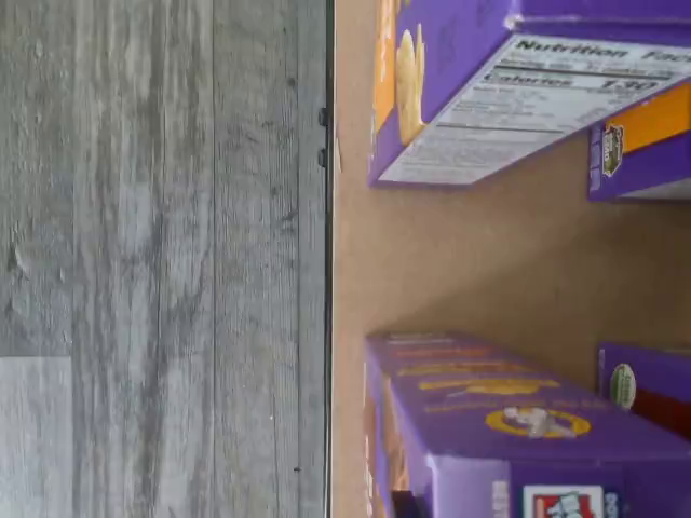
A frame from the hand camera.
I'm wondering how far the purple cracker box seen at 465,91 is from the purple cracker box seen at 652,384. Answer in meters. 0.175
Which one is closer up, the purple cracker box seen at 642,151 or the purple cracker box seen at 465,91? purple cracker box seen at 465,91
